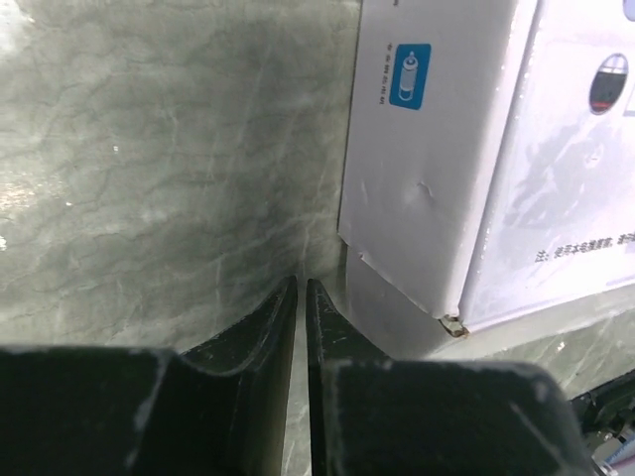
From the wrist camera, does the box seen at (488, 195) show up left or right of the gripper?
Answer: Right
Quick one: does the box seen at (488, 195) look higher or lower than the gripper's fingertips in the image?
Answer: Higher
